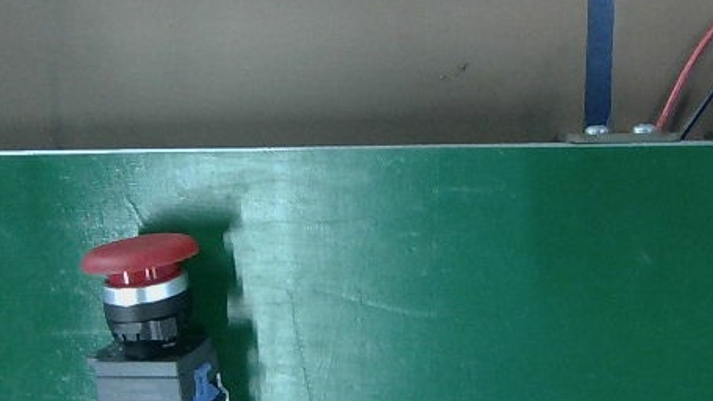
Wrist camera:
Length of the red button (longest side)?
=> 3.8 centimetres
Please report the distance between the lens and the red button.
=> 25.5 centimetres
